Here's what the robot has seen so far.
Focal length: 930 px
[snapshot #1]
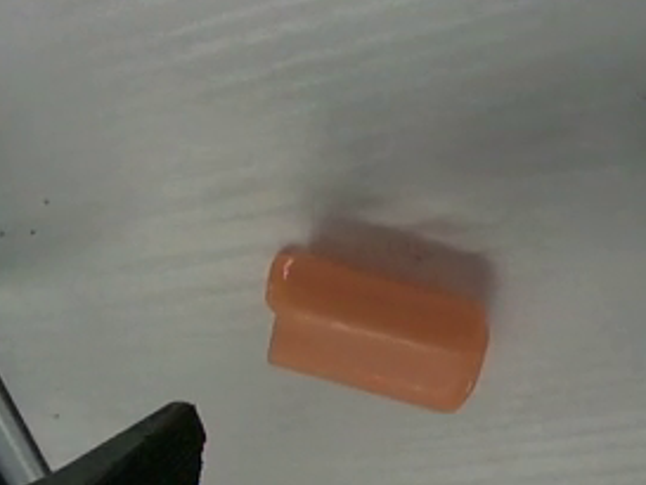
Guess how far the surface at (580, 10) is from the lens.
About 6.2 in.
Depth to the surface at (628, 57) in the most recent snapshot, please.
About 6.2 in.
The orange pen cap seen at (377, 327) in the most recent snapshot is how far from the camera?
About 6.9 in.
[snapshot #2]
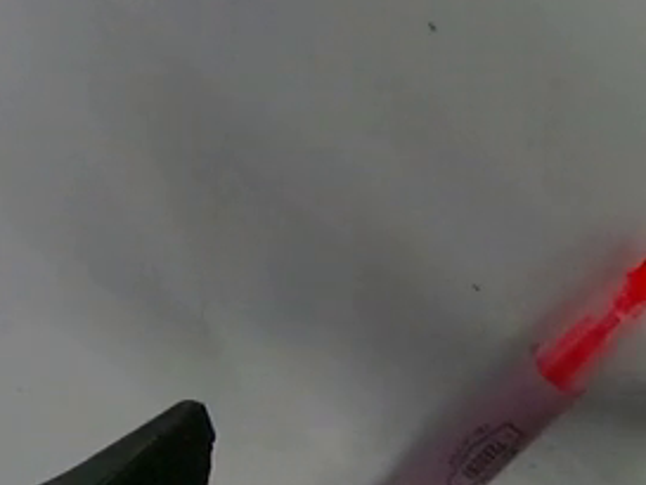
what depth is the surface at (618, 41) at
About 4.9 in.
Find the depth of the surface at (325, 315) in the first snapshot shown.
About 6.9 in.
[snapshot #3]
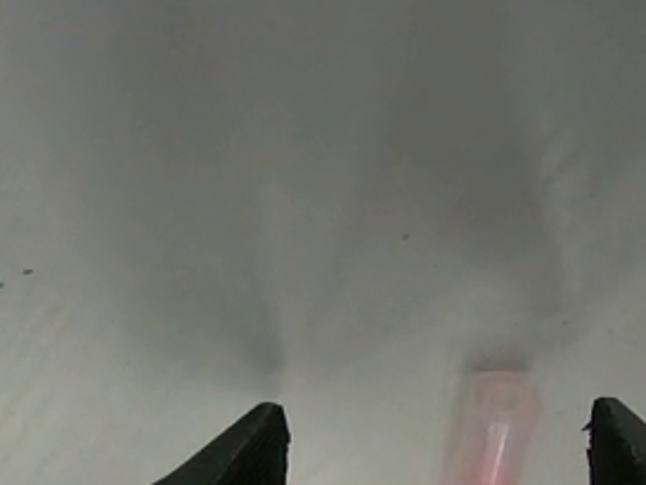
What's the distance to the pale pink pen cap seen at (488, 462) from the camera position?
About 6.8 in.
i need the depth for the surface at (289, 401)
About 6.3 in.
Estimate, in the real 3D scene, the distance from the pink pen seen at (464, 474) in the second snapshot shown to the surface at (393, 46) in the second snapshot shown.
About 2.9 in.
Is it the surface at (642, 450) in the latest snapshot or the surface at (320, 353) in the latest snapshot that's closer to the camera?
The surface at (642, 450) in the latest snapshot.
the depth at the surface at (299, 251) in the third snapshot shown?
About 5.5 in.
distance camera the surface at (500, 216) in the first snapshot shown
About 7.0 in.
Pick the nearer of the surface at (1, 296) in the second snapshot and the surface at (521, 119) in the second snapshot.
The surface at (521, 119) in the second snapshot.
